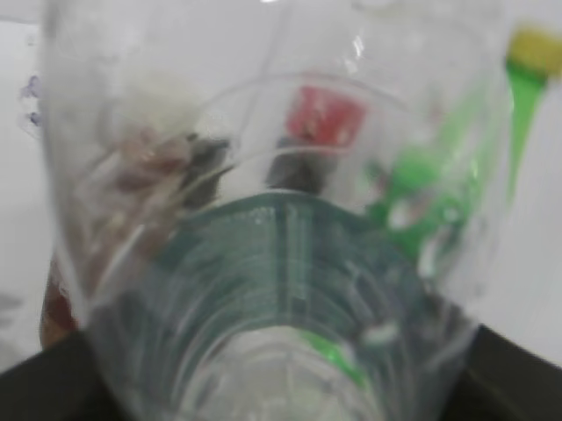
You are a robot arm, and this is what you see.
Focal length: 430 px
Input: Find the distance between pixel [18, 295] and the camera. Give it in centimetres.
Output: I'd say 23.2 centimetres.
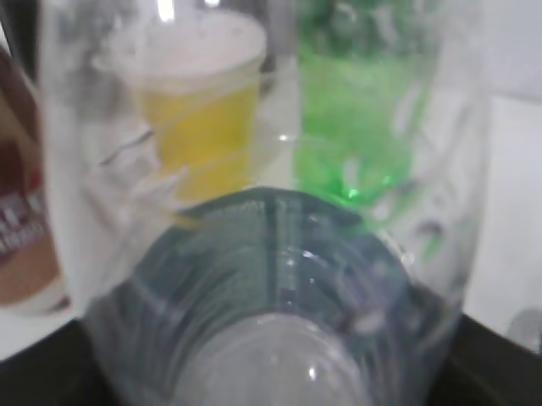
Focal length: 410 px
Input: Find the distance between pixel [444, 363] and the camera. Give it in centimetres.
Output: I'd say 6.4 centimetres.
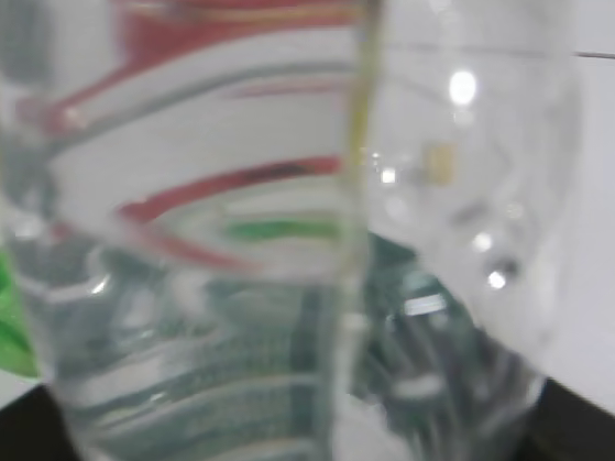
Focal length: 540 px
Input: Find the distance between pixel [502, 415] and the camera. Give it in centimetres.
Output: I'd say 7.3 centimetres.
